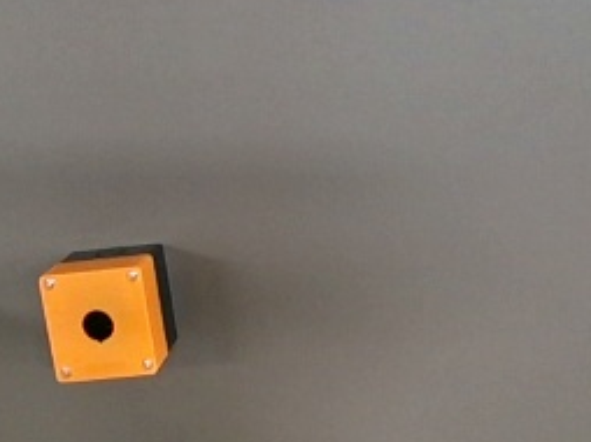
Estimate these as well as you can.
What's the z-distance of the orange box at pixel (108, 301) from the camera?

0.617 m

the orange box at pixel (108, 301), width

0.086 m

